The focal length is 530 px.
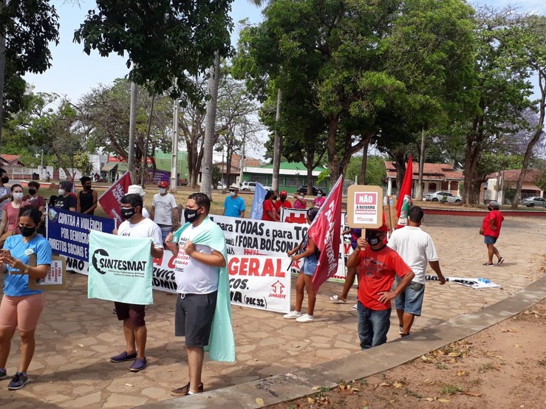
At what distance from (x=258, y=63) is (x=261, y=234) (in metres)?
14.3

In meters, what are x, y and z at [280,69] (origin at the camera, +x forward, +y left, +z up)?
(23.09, -0.33, 5.93)

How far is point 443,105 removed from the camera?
24.4 metres

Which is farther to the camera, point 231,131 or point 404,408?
point 231,131

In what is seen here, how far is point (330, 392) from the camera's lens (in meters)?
4.48

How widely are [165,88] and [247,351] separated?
6.07 metres

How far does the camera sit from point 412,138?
87.9ft

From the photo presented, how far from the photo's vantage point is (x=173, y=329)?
663 cm

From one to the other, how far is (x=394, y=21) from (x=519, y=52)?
1484 centimetres

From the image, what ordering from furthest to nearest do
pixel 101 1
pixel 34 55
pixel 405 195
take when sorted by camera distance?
pixel 34 55, pixel 101 1, pixel 405 195

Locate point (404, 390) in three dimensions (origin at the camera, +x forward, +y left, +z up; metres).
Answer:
(4.64, -1.16, -1.64)

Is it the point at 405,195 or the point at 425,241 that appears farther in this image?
the point at 405,195

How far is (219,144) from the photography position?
5150 centimetres

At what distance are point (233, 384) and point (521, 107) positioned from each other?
35.9m

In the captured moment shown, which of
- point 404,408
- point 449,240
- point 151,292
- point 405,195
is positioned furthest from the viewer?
point 449,240

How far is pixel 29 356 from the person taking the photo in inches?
185

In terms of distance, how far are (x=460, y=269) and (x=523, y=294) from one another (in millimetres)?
3392

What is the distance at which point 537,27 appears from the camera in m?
34.2

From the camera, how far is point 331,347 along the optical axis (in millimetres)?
6203

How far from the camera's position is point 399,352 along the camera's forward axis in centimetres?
549

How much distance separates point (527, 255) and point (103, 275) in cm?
1374

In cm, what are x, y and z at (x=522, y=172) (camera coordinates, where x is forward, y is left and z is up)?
(4119, -1965, 253)
